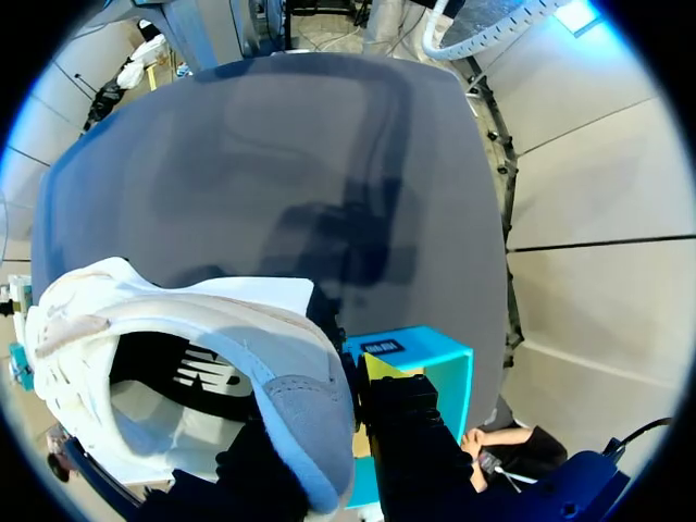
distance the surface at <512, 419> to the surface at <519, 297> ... 78.8 centimeters
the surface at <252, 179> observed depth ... 35.5 centimeters
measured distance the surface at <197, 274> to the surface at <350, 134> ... 37.6 centimeters
